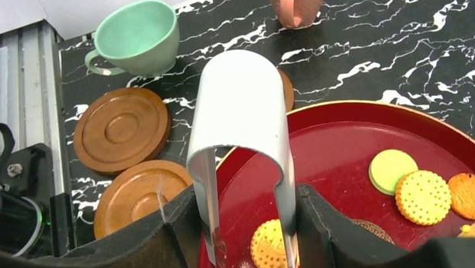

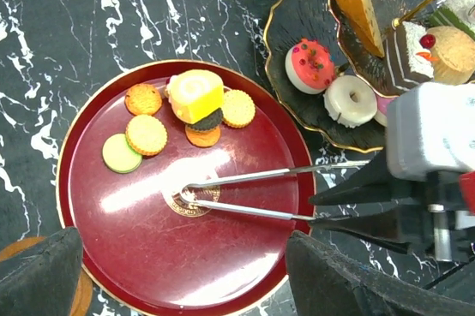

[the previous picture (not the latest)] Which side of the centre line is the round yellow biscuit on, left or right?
right
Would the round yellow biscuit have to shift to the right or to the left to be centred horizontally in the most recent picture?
right
